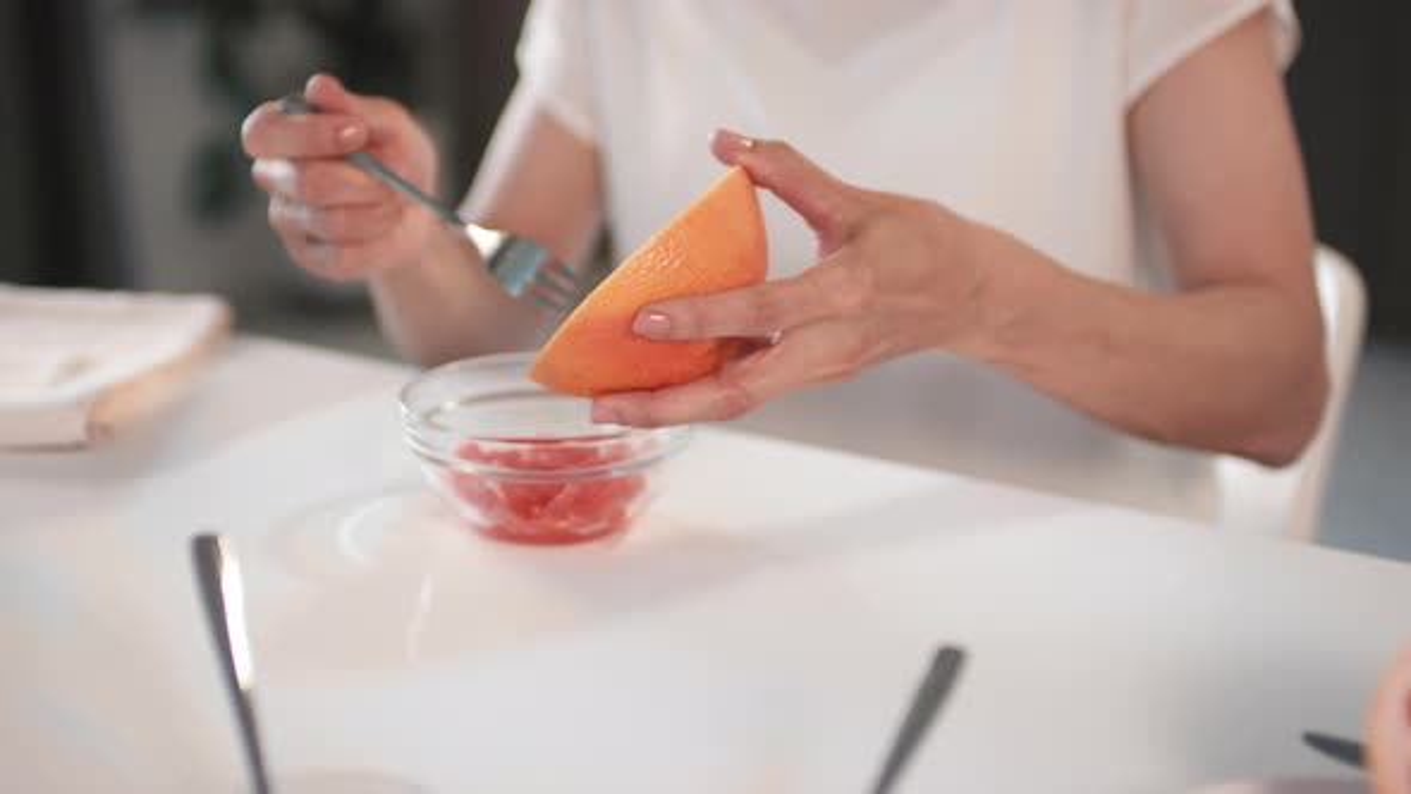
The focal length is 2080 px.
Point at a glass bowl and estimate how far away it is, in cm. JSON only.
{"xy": [529, 453], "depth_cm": 79.1}
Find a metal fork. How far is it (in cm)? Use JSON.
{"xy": [491, 245], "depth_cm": 89.1}
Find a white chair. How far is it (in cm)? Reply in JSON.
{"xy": [1311, 472], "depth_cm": 103.6}
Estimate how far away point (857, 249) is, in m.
0.741
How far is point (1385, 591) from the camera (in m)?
0.759
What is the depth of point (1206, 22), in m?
0.976
